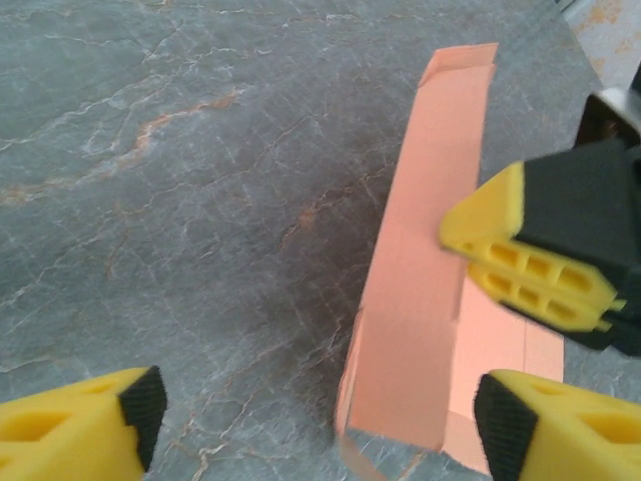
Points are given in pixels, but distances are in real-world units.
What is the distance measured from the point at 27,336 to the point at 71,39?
18.1 cm

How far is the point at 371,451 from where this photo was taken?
231mm

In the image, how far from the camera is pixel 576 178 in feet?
0.450

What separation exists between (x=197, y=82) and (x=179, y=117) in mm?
34

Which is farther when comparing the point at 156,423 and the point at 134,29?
the point at 134,29

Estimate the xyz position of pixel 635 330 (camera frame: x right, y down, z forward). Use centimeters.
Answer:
(10.5, 2.9, 12.9)

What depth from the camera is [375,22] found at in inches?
15.28

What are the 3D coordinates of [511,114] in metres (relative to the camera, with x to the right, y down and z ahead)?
(0.219, -0.142, 0.438)

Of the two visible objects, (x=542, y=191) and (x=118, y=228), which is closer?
(x=542, y=191)

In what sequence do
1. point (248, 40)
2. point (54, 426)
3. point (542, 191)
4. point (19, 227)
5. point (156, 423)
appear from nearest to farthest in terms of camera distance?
point (54, 426)
point (156, 423)
point (542, 191)
point (19, 227)
point (248, 40)

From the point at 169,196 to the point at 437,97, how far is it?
16.5cm

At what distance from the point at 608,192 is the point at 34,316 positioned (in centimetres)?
24.2

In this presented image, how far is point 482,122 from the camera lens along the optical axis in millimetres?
203

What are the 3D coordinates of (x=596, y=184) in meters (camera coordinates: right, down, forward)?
(0.096, -0.019, 0.133)

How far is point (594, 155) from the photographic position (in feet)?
0.463

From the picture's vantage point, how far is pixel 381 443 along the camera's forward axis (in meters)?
0.236

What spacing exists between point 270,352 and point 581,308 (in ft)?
0.508

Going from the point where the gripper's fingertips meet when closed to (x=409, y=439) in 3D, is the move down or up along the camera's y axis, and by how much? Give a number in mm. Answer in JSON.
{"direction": "down", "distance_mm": 37}

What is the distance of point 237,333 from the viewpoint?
223 mm

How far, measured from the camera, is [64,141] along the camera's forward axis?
21.9cm

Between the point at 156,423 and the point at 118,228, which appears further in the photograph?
the point at 118,228

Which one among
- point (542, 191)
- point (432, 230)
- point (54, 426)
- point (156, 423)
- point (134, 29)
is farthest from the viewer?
point (134, 29)

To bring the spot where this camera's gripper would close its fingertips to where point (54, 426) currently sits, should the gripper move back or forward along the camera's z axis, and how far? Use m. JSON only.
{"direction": "back", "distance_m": 0.024}

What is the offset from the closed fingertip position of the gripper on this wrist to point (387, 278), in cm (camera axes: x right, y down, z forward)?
(2.8, -2.0, 6.6)

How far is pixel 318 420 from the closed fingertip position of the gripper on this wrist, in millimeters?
148

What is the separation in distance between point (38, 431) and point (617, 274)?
0.492 ft

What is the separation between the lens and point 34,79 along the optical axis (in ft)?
0.735
